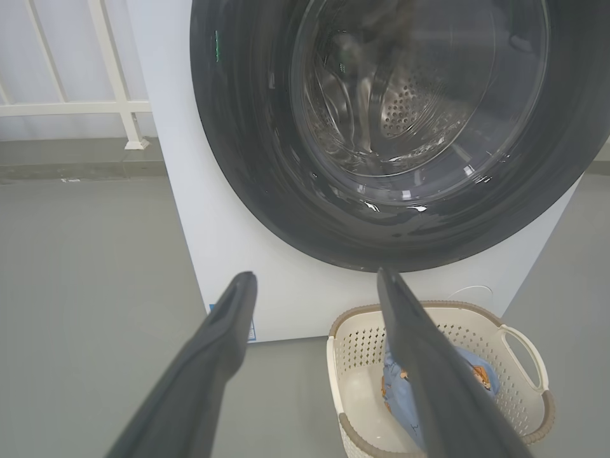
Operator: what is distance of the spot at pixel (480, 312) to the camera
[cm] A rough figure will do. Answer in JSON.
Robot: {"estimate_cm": 49}
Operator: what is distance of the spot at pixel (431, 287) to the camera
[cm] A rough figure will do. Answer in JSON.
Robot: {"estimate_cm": 54}
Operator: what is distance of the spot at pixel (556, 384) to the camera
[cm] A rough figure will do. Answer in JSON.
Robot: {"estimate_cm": 51}
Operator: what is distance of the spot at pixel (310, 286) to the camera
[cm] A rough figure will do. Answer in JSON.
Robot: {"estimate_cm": 51}
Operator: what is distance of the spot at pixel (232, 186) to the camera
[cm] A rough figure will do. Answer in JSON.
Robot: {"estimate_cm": 37}
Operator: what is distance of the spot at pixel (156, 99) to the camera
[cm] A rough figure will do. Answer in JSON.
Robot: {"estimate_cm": 34}
